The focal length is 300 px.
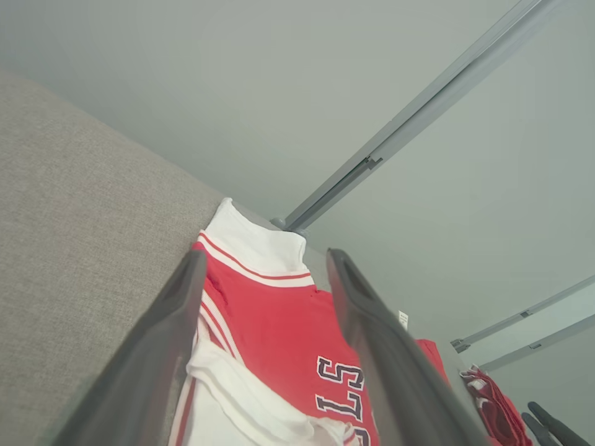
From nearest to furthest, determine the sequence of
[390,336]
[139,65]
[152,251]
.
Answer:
1. [390,336]
2. [152,251]
3. [139,65]

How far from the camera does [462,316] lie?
1.142m

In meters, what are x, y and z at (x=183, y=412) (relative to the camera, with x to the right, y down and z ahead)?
(-0.065, 0.109, 0.162)

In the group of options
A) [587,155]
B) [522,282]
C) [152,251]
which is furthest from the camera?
[522,282]

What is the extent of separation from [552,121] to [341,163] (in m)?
0.460

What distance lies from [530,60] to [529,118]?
124mm

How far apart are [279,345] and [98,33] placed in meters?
0.532

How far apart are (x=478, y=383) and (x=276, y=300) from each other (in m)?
0.463

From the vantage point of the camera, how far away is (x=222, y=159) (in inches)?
24.49

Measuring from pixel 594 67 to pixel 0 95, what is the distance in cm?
93.6

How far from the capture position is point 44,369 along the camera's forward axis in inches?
5.08

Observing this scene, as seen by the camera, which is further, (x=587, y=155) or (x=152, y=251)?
(x=587, y=155)

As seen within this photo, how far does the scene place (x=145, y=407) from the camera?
58 mm

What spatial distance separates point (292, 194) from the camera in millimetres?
713

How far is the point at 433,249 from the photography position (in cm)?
89.8

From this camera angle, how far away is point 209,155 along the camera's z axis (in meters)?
0.612

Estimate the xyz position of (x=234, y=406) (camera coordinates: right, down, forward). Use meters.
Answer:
(-0.038, 0.111, 0.175)

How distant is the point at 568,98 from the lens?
65.6 cm

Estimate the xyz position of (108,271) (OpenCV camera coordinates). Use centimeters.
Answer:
(-12.4, 3.2, 18.6)

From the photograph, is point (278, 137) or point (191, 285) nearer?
point (191, 285)

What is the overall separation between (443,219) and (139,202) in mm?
774

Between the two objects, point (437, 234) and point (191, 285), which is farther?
point (437, 234)

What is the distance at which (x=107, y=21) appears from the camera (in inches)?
17.24
